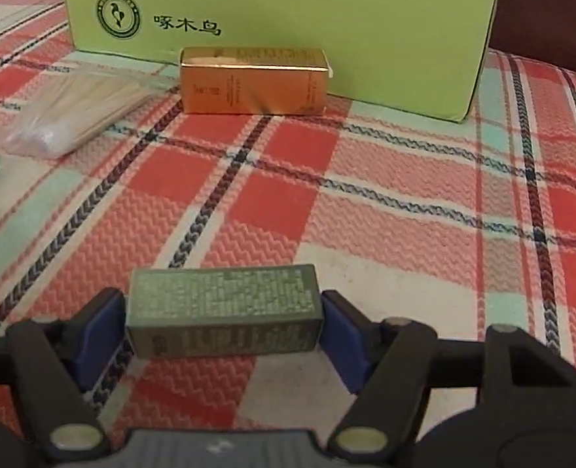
farther of the surface at 66,55 and the surface at 388,162:
The surface at 66,55
the surface at 61,75 depth:
28.1 centimetres
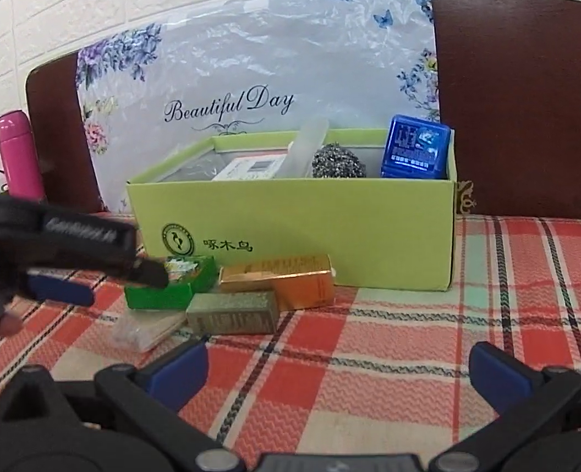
the surface at 156,186 depth:
33.1 centimetres
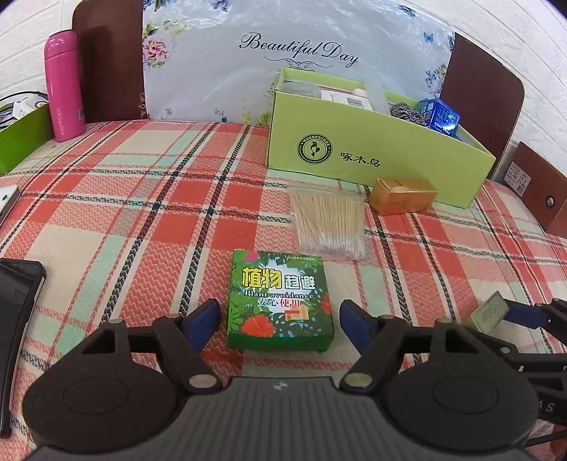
the surface at 212,417 depth:
4.7 centimetres
